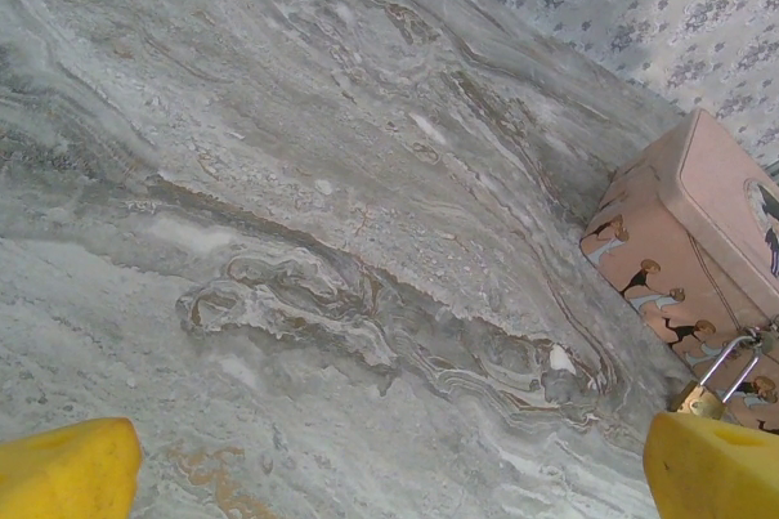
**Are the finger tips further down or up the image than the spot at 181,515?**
Up.

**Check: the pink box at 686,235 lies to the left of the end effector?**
No.

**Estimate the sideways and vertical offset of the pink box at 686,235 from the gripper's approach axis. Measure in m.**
0.198 right / 0.060 down

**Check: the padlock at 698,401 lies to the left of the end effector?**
No.

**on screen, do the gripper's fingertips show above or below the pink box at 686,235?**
Below.

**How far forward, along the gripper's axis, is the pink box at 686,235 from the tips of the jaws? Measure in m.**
0.240

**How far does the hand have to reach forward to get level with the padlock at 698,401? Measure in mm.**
194

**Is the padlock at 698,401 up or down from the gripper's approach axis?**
down

